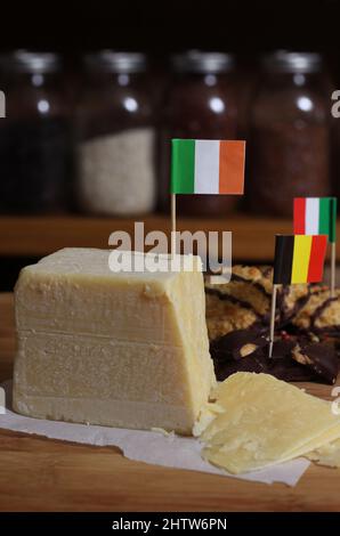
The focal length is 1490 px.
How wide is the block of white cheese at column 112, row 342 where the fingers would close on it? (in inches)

about 3.5 inches

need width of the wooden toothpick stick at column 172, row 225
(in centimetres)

about 0.2 centimetres

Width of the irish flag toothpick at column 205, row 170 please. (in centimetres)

about 3.8 centimetres

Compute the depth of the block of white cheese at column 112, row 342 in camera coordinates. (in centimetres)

about 74.6 centimetres

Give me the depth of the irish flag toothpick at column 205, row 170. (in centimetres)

about 79.7 centimetres

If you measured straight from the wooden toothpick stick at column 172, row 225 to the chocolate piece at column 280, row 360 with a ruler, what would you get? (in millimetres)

about 100 millimetres

